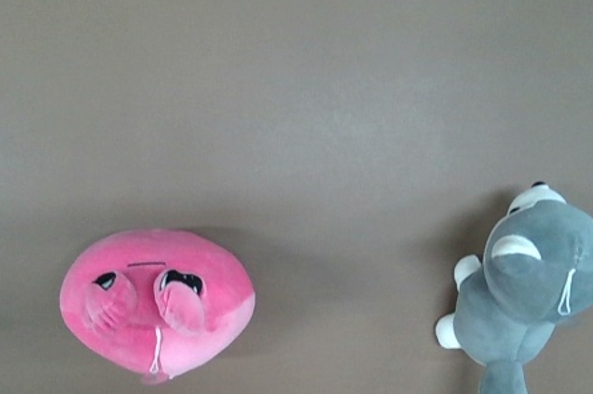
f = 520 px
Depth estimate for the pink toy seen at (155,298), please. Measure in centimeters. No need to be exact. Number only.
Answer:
45
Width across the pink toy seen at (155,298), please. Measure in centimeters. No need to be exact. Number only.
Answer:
17
